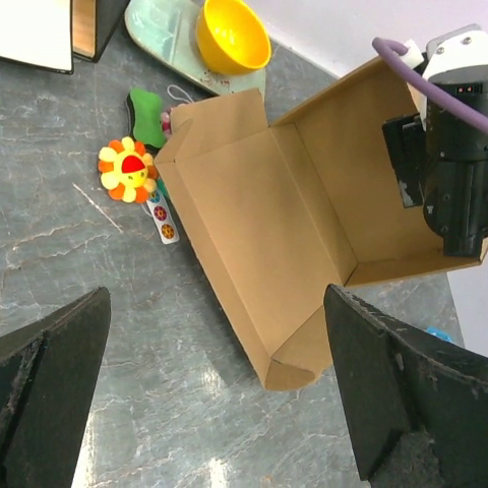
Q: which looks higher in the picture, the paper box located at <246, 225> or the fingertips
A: the paper box located at <246, 225>
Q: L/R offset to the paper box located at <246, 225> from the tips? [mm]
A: 34 mm right
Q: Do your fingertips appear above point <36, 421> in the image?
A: yes
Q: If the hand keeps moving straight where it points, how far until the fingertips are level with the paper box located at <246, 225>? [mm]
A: 259 mm
